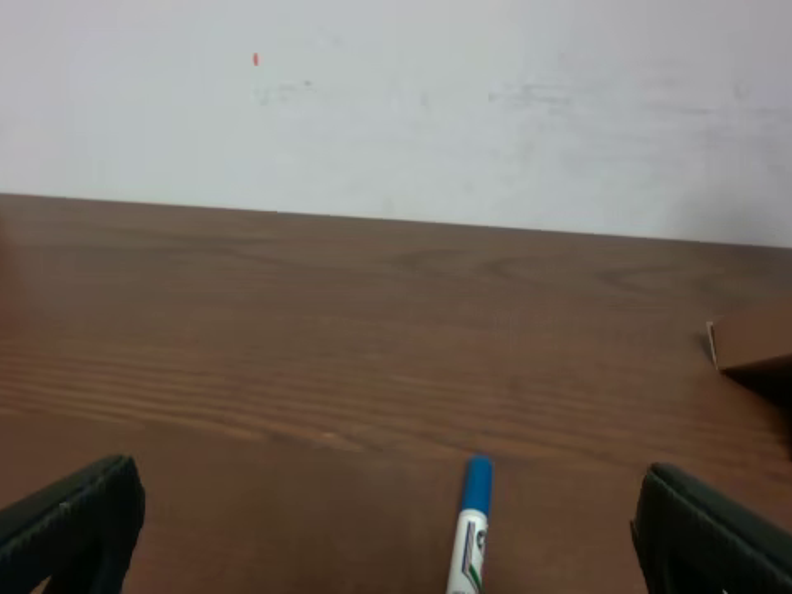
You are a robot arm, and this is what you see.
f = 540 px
Where does the blue cap at pixel x=479, y=467 sit laterally compared with the fingertips? (Unit: inches)
=> right 2.1
Measure the sideways offset of the blue marker at pixel x=472, y=520 from the jaws. (Unit: inches)
=> right 1.7
What vertical offset, in the gripper frame, lies between the blue marker at pixel x=472, y=520 and the gripper's approach axis? (Unit: inches)
=> down 5.7
Would the blue marker at pixel x=472, y=520 remain out ahead of the end effector after it moves 10 inches forward? Reply YES or NO.
=> NO
Along the gripper's pointing direction, how far is the fingertip plane from the blue cap at pixel x=479, y=467? (Unit: inches) Just the number.
=> 6.4
